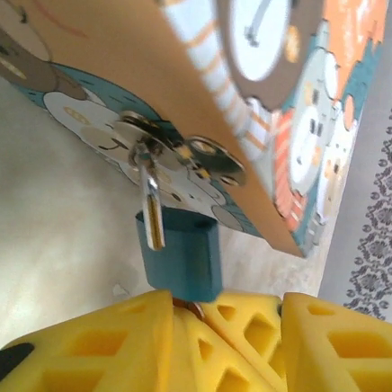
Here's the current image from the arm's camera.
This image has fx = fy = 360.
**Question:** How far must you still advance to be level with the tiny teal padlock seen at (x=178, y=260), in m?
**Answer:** 0.011 m

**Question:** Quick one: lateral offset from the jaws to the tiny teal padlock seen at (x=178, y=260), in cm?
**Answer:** left: 1.4 cm

